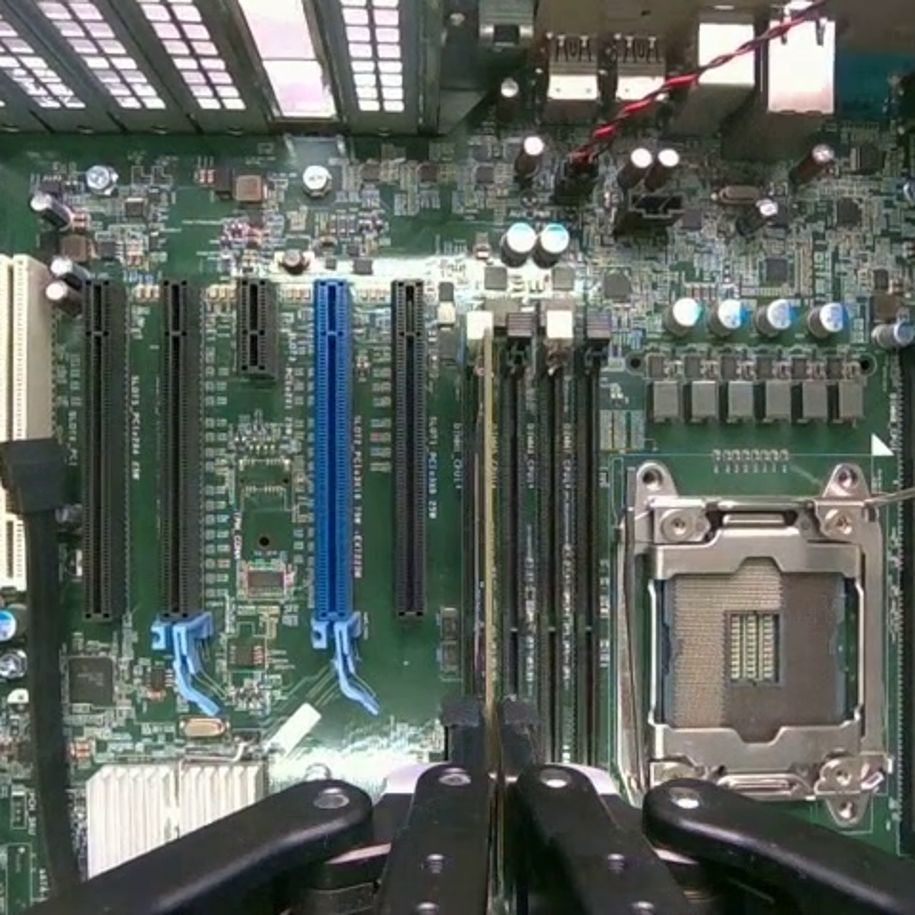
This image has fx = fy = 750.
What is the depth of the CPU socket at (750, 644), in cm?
21.6
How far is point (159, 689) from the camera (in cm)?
20.4
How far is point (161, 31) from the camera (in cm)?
15.8
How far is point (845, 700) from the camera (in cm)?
20.9
